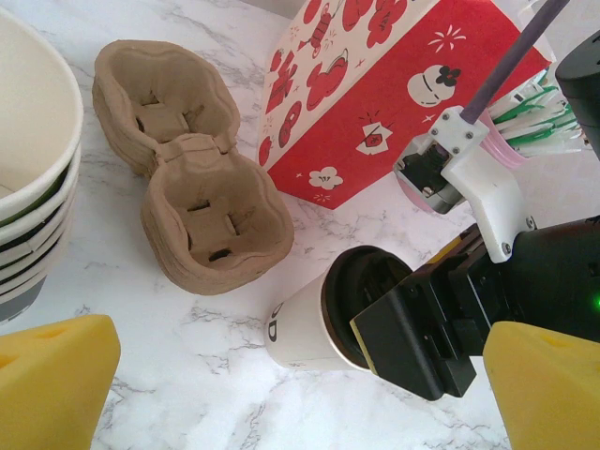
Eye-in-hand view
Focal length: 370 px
### Which is farther out, the spot at 275,257 or the spot at 34,354?
The spot at 275,257

### Which is farther out, the spot at 331,159 or the spot at 457,303?
The spot at 331,159

### Which is farther out, the spot at 523,179 or the spot at 500,427?
The spot at 523,179

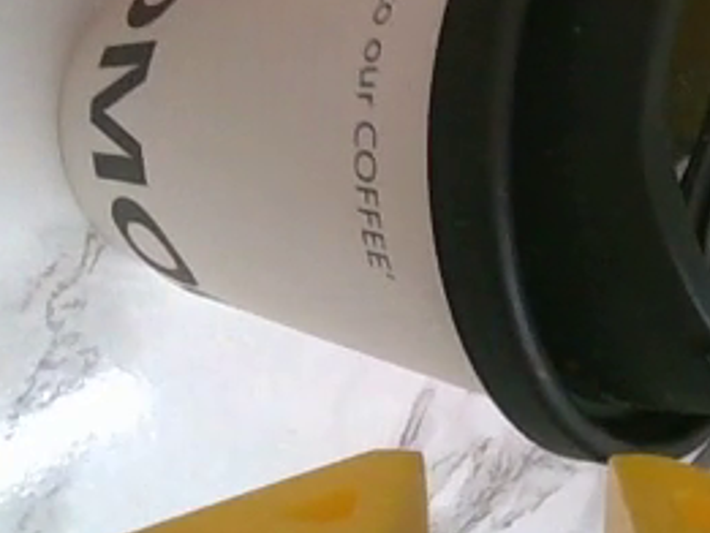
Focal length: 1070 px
### Which is farther out, the spot at 567,327 or the spot at 270,153?
The spot at 270,153

### Which is farther out, the spot at 618,164 or the spot at 123,526?
The spot at 123,526

### Which is farther out, the spot at 684,205 or the spot at 319,265?
The spot at 319,265

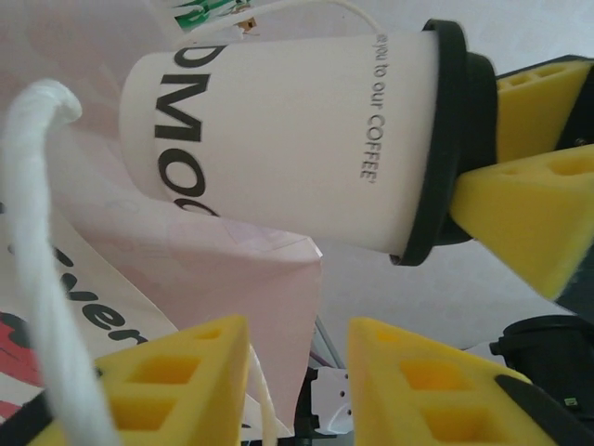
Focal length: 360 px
### Which is farther out, the spot at 374,253 or the spot at 350,204?
The spot at 374,253

### Which is farther out, the spot at 131,18 or the spot at 433,371?
The spot at 131,18

### Which is farther out, the spot at 194,19 or the spot at 140,99?
The spot at 194,19

